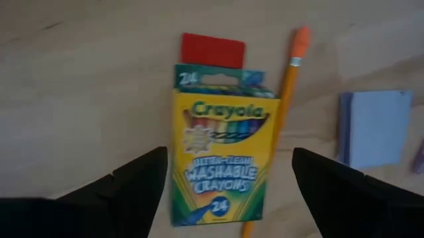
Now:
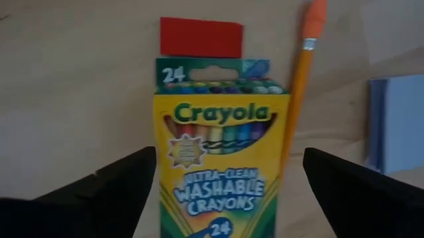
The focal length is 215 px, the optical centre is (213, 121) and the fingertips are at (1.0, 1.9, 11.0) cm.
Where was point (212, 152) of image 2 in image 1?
[217, 141]
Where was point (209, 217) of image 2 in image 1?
[211, 196]
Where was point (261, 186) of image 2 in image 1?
[253, 171]
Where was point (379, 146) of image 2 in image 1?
[347, 146]
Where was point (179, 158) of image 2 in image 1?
[191, 145]
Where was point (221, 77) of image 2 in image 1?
[226, 83]
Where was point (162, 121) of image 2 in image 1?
[181, 114]
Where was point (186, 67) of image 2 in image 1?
[199, 73]
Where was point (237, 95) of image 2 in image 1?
[241, 97]
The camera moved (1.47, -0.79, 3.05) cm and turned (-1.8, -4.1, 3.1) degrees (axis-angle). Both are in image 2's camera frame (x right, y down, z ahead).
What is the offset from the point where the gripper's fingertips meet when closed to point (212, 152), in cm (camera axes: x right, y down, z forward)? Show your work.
Match in image 1: (217, 141)
Lens distortion: small
Without the rotation = (217, 141) rotated by (1.8, 4.1, -3.1) degrees = (233, 134)
Shift in x = 233 - 212 = 21 px
Pixels from centre = 233 - 213 = 20 px
Depth = (focal length * move right - pixels from centre * move ahead) / shift = (215 * 1.47 - 20 * 3.05) / 21 = (316.05 - 61) / 21 = 255.05 / 21 = 12.1 cm
Right of the camera = (x - centre x) * depth / focal length = (212 - 213) * 12.1 / 215 = -0.1 cm
Down from the camera = (y - centre y) * depth / focal length = (152 - 121) * 12.1 / 215 = 1.7 cm
From the fingertips = (right, down, depth) - fingertips = (-0.1, 1.7, 12.1) - (1.0, 1.9, 11.0) = (-1.1, -0.2, 1.1) cm
If I closed now, would that point be between the fingertips? maybe
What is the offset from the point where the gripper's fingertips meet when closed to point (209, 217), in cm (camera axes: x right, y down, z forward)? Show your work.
Match in image 1: (211, 196)
Lens distortion: small
Without the rotation = (211, 196) rotated by (1.8, 4.1, -3.1) degrees = (230, 188)
Shift in y = 188 - 217 = -29 px
Pixels from centre = 188 - 121 = 67 px
Depth = (focal length * move down - pixels from centre * move ahead) / shift = (215 * (-0.79) - 67 * 3.05) / (-29) = (-169.85 - 204.35) / (-29) = -374.2 / (-29) = 12.9 cm
Right of the camera ~ -0.3 cm
Down from the camera ~ 5.9 cm
From the fingertips = (right, down, depth) - fingertips = (-0.3, 5.9, 12.9) - (1.0, 1.9, 11.0) = (-1.3, 4.0, 1.9) cm
If I closed now, would that point be between the fingertips? no
